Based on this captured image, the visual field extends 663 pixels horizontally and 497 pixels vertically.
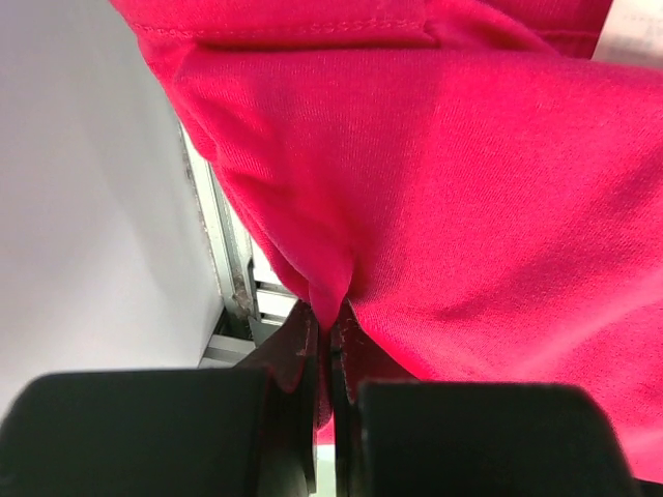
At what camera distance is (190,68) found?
9.4 centimetres

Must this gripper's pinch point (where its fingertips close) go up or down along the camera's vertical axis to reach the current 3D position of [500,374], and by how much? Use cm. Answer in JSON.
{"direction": "down", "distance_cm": 3.0}

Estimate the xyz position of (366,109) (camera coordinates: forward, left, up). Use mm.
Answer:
(98, -8, 35)

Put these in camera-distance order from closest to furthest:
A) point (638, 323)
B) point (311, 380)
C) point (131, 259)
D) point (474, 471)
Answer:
1. point (474, 471)
2. point (311, 380)
3. point (638, 323)
4. point (131, 259)

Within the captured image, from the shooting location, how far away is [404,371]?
3.14 inches

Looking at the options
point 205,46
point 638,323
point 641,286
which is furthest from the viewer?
point 638,323

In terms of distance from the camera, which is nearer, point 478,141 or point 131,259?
point 478,141

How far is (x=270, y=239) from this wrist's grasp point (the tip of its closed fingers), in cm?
4.5

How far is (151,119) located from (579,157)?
5.57 inches

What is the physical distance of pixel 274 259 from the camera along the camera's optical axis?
12.4 centimetres

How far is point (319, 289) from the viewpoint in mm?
120

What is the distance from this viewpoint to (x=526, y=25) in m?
0.10

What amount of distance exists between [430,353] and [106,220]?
5.21 inches

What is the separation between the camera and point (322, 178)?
4.44 inches

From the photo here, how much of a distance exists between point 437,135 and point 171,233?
0.13 metres

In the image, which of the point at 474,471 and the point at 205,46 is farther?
the point at 205,46

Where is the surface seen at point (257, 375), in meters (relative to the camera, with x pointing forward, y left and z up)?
(0.035, 0.007, -0.011)

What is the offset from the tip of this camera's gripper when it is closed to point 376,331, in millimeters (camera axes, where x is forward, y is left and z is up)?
(1, -18, -10)

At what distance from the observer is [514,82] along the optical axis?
0.09 meters

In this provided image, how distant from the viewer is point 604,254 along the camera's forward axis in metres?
0.12

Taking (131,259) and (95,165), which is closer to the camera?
(95,165)

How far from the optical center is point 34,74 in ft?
0.35

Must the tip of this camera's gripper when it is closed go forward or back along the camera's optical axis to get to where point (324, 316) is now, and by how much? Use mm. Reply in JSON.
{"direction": "back", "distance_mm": 34}

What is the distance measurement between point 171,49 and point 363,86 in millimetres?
47

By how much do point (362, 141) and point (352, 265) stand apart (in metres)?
0.04

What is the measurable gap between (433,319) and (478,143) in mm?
66

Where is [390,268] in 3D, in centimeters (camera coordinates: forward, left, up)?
(12.9, -1.8, -0.5)
